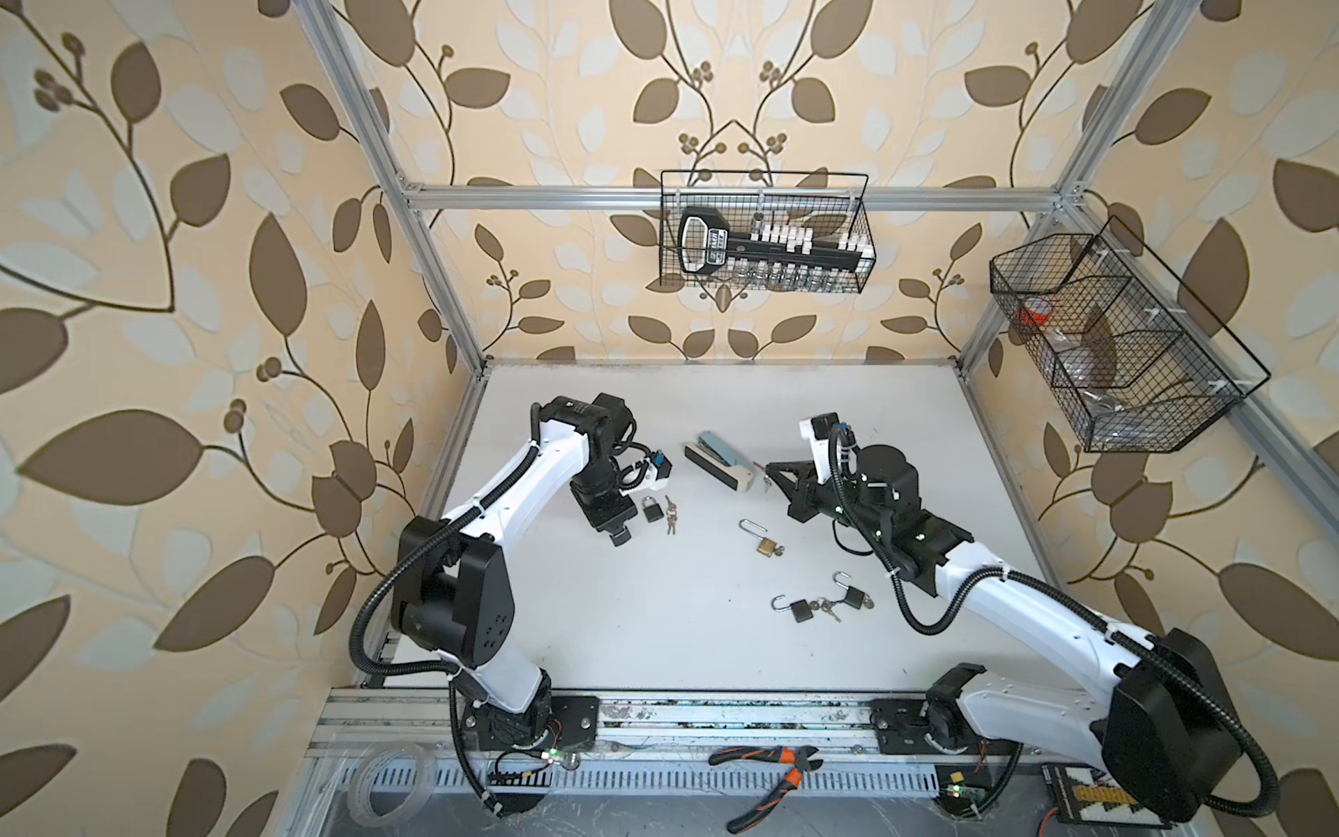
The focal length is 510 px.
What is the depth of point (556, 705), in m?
0.765
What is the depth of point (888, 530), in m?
0.613
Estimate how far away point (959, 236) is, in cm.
101.3
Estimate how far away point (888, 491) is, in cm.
59.8
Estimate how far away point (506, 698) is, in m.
0.602
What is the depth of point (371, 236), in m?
0.897
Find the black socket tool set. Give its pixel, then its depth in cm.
(755, 252), 84.0 cm
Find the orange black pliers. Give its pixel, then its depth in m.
(800, 759), 0.716 m
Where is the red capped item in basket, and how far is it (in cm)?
(1036, 311), 89.1 cm
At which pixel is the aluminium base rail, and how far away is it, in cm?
(644, 744), 73.8 cm
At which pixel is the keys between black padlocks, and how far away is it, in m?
(825, 604), 0.866 m
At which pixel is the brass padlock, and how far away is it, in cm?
(766, 547), 92.8 cm
